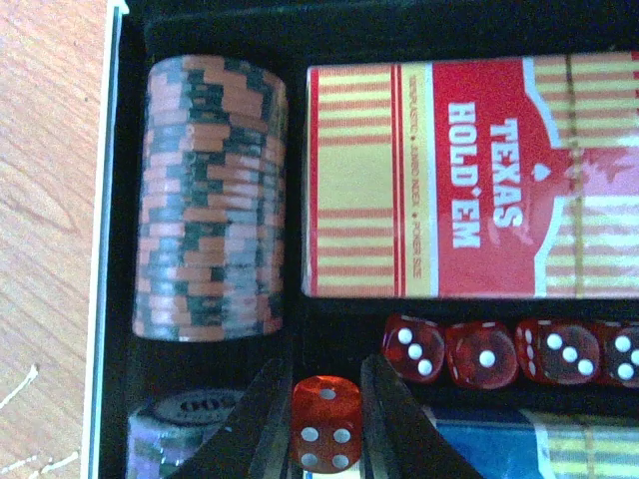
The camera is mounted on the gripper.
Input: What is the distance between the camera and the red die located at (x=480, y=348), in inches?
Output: 4.1 inches
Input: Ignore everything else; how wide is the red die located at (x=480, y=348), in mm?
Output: 17 millimetres
